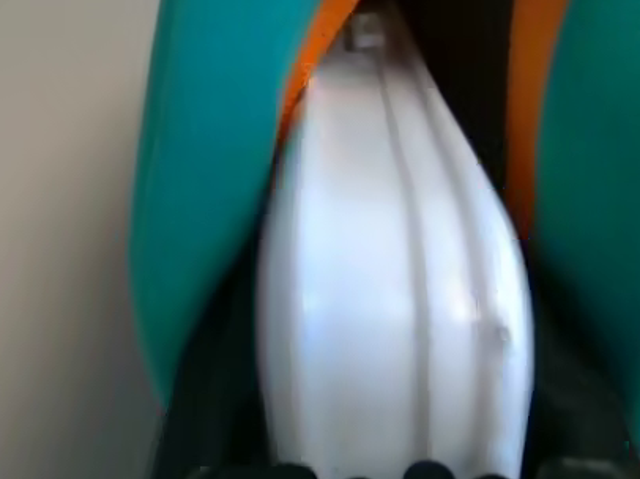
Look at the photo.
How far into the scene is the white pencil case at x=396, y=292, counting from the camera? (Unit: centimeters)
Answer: I'd estimate 8.0 cm.
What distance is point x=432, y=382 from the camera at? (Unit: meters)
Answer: 0.076 m from the camera.
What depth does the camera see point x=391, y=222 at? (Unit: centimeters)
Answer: Maybe 8.4 cm.
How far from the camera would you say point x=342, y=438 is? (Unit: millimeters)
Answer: I'd estimate 74 mm.
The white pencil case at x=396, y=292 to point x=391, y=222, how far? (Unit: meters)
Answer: Just about 0.010 m.
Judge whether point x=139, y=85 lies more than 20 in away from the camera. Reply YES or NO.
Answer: NO.
